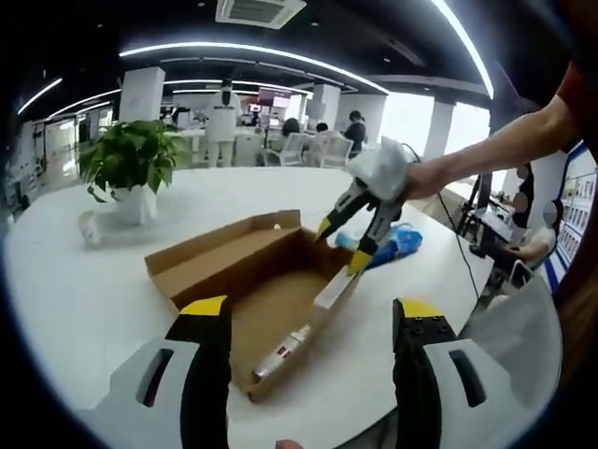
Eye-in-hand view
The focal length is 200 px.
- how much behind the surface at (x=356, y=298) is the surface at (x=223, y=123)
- About 1.950 m
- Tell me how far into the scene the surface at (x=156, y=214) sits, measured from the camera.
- About 0.496 m
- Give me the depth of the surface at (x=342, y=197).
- About 0.326 m
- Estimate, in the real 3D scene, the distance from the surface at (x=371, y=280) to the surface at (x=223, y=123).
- About 2.690 m
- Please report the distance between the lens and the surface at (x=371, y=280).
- About 0.420 m
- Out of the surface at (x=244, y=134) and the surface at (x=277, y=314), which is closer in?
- The surface at (x=277, y=314)
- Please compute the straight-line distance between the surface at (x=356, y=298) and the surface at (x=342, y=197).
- About 0.204 m
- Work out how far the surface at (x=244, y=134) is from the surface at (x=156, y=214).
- About 2.748 m
